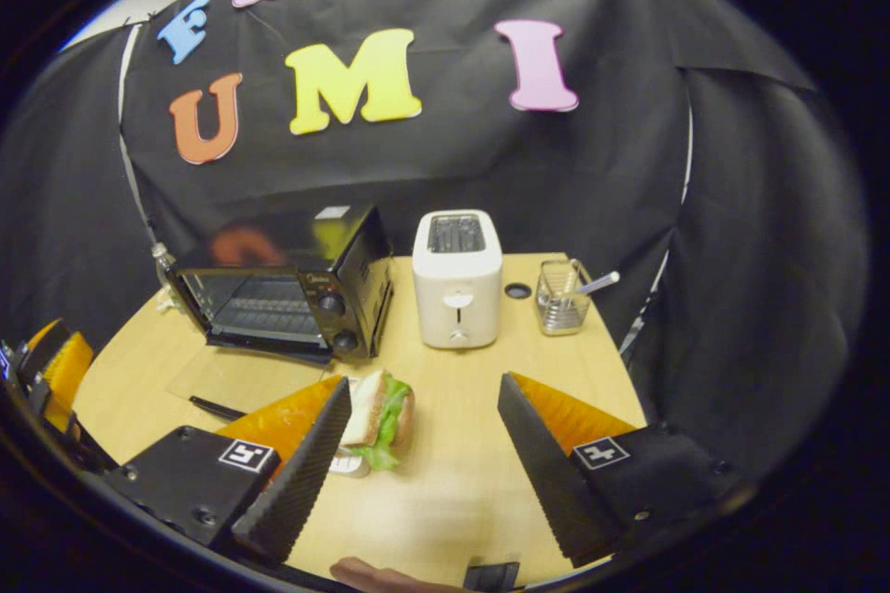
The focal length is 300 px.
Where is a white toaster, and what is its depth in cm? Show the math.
Pixel: (458, 248)
Edges: (414, 278), (501, 278)
Apparent size = 501 - 414 = 87 px
Real size ~ 11.5 cm
Depth = focal length * real size / apparent size = 300 * 11.5 / 87 = 39.7 cm
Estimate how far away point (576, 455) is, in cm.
6.0
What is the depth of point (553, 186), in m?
0.661
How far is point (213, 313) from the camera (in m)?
0.458
